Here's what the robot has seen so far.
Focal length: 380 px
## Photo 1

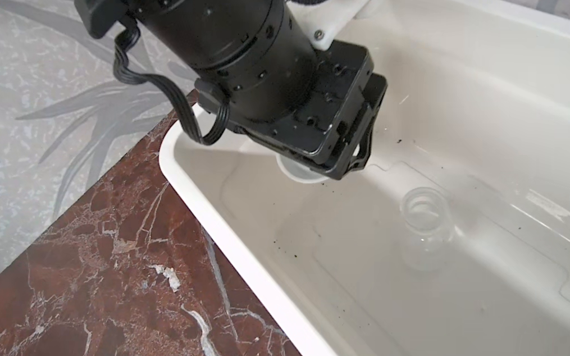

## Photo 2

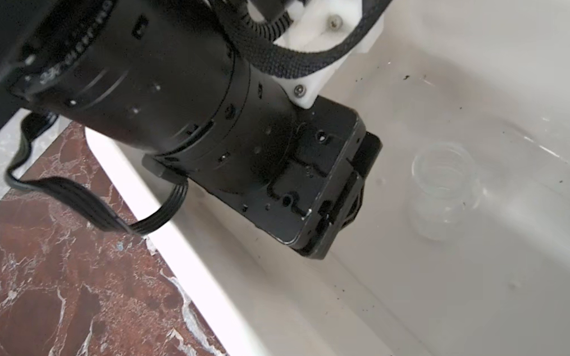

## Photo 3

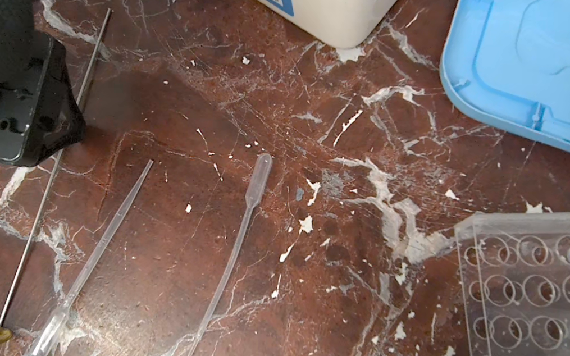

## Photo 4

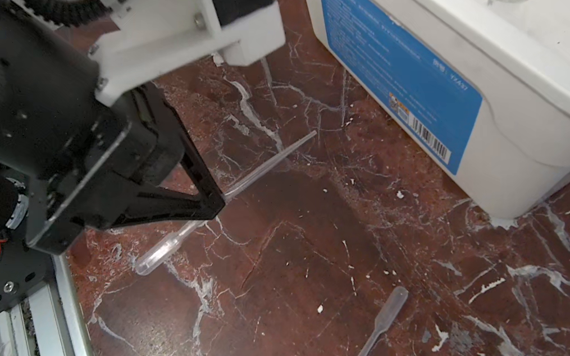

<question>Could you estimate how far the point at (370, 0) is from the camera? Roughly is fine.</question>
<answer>0.28 metres</answer>
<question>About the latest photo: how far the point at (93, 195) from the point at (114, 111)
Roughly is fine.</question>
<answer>0.03 metres</answer>
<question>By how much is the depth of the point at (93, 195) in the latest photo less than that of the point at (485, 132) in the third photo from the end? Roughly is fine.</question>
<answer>0.15 metres</answer>
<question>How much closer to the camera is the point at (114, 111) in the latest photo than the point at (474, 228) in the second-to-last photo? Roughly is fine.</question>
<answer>0.06 metres</answer>
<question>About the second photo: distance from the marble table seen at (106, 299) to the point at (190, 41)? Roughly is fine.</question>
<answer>0.33 metres</answer>
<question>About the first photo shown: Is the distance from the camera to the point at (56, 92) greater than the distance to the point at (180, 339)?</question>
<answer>yes</answer>
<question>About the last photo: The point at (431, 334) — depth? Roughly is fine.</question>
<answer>0.28 metres</answer>
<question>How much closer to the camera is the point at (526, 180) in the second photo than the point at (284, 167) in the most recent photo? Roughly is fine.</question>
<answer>0.09 metres</answer>
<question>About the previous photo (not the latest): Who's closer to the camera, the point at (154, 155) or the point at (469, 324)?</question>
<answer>the point at (469, 324)</answer>
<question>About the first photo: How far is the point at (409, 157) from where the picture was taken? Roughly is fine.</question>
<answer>0.41 metres</answer>
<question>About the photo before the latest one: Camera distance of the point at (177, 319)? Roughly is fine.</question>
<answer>0.25 metres</answer>
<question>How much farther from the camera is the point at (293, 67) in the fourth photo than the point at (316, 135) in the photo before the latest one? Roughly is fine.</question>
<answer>0.15 metres</answer>
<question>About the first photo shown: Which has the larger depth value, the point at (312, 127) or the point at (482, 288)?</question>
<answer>the point at (482, 288)</answer>
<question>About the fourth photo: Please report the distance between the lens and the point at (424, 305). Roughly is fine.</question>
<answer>0.29 metres</answer>
